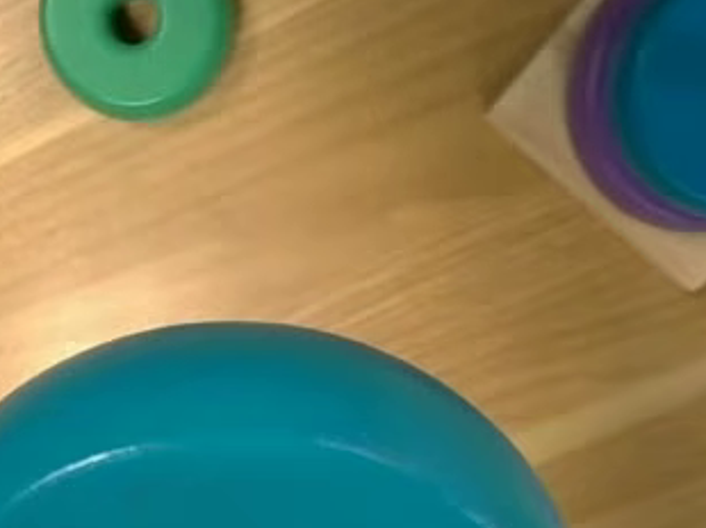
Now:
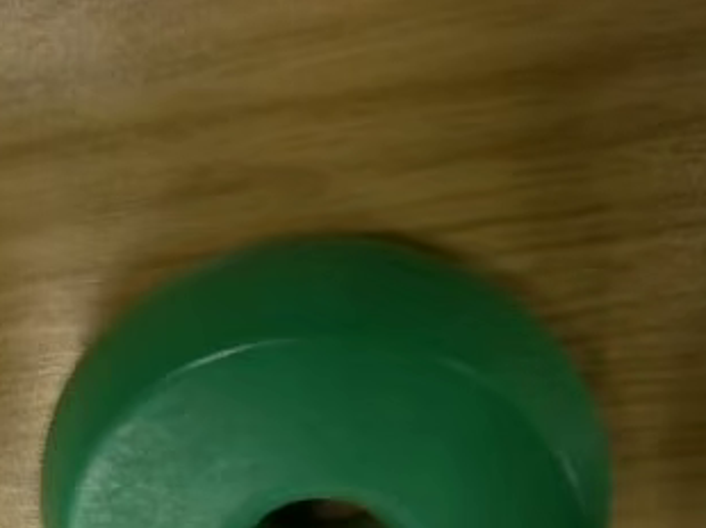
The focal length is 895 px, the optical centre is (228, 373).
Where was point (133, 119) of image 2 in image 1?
out of view
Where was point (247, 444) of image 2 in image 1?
out of view
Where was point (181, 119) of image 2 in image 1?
out of view
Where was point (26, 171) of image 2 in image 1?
out of view
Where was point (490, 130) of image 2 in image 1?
out of view
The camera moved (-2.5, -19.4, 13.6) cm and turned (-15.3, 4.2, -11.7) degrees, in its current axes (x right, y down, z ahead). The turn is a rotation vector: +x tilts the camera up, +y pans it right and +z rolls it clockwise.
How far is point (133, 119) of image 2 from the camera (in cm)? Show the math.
In image 1: out of view, so can't triangulate
Estimated depth ≈ 8.5 cm
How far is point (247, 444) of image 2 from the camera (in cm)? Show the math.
In image 1: out of view, so can't triangulate
Estimated depth ≈ 7.9 cm
